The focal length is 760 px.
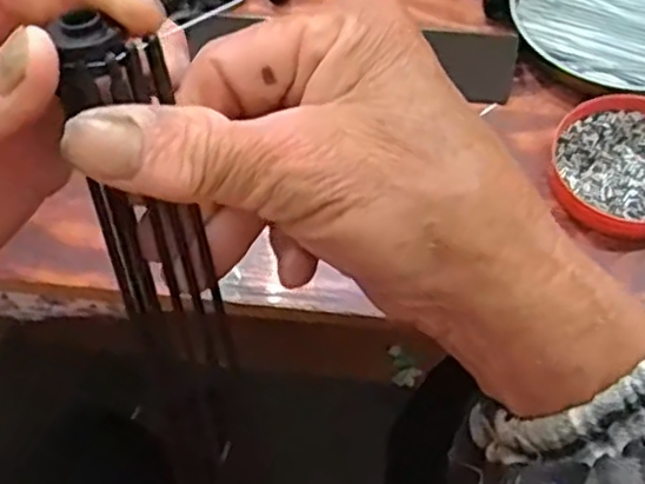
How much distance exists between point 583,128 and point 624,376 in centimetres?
25.3

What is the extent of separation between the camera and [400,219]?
0.582ft

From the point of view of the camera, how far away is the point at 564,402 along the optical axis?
0.637ft

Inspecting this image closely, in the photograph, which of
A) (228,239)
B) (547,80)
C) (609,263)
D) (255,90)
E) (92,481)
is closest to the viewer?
(255,90)

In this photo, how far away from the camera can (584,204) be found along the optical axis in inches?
15.43

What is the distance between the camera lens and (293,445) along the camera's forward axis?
1157 mm

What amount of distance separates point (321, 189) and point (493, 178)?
41 millimetres

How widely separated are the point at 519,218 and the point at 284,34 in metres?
0.076

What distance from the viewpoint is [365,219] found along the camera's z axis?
17.8 centimetres

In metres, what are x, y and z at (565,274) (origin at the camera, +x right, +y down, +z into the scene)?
(0.059, 0.008, 0.184)

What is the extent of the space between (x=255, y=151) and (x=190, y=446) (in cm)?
109.5

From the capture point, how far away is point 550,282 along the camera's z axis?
0.183 m

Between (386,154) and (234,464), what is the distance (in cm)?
107.5

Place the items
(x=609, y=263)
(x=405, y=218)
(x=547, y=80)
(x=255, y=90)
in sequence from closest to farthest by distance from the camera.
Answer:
(x=405, y=218) < (x=255, y=90) < (x=609, y=263) < (x=547, y=80)

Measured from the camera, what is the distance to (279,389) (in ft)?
3.893

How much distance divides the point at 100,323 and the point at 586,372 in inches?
45.86

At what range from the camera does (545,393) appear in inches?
7.71

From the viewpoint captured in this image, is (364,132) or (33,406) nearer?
(364,132)

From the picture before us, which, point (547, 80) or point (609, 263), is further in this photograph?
point (547, 80)

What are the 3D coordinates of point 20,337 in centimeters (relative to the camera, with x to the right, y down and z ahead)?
(-49.1, 15.5, 125.8)

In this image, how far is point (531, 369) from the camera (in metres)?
0.193

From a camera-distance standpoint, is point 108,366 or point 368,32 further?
point 108,366

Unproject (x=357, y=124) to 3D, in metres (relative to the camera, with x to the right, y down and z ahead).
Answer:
(0.008, -0.028, 0.180)
